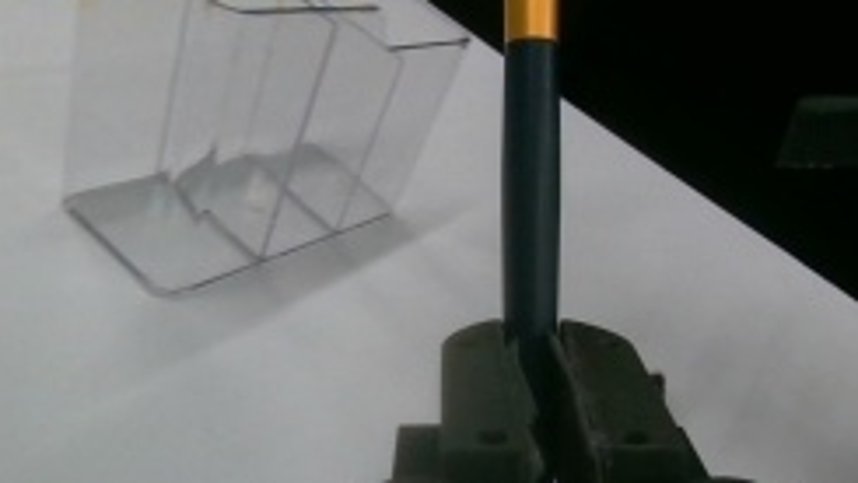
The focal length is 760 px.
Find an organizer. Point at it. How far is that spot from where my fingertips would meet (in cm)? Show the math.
Where the fingertips would meet: at (524, 390), depth ~ 11.4 cm
Organizer: at (264, 64), depth ~ 21.1 cm
Forward = object depth - fingertip depth = 21.1 - 11.4 = 9.7 cm
Right of the fingertips ~ -6.4 cm
Down from the fingertips ~ -8.4 cm
Straight-line distance = sqrt(forward**2 + right**2 + down**2) = sqrt(9.7**2 + (-6.4)**2 + (-8.4)**2) = 14.3 cm
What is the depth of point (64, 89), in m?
0.306
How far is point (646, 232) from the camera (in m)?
0.433
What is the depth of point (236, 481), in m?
0.211
